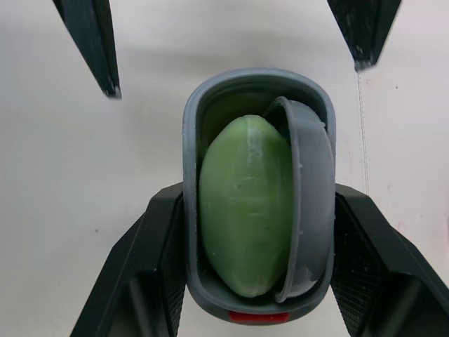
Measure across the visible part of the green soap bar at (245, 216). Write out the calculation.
True size ≈ 4.4 cm
Edge pixels: (245, 116), (245, 296)
Size in pixels = 296 - 116 = 180 px
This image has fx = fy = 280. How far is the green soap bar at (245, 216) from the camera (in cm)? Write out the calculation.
Distance from the camera = focal length × true size / size in pixels = 280 × 4.4 / 180 = 6.8 cm
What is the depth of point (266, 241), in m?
0.062
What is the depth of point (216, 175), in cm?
6.6
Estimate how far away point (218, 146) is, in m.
0.069
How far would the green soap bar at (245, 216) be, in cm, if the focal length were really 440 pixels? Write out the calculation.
Distance from the camera = focal length × true size / size in pixels = 440 × 4.4 / 180 = 10.8 cm
